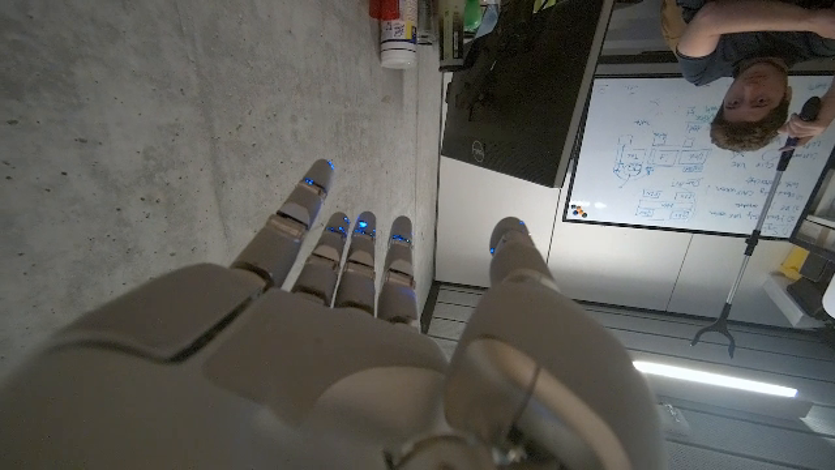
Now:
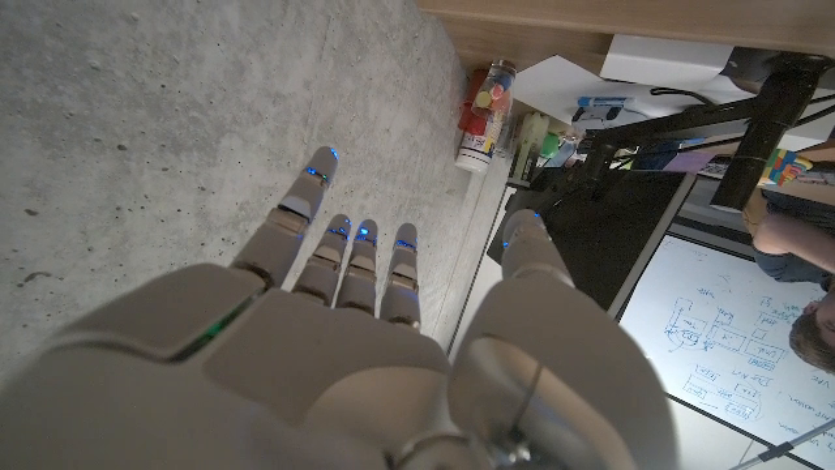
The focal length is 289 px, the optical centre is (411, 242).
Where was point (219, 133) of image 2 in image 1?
[67, 61]
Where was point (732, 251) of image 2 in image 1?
[657, 73]
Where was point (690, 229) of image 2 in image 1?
[617, 65]
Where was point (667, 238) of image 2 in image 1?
[597, 81]
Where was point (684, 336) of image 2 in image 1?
[629, 169]
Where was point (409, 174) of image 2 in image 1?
[333, 84]
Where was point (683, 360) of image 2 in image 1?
[631, 192]
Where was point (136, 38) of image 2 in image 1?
out of view
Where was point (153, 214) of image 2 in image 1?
[32, 184]
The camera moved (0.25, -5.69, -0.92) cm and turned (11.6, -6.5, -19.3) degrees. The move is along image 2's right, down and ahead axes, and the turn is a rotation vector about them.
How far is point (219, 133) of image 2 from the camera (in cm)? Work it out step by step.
In image 1: (67, 61)
Lens distortion: small, but non-square pixels can throw off triangulation
Depth by eye ≈ 29.5 cm
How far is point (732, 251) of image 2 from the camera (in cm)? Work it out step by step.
In image 1: (657, 73)
Lens distortion: small, but non-square pixels can throw off triangulation
Depth by eye ≈ 141.1 cm
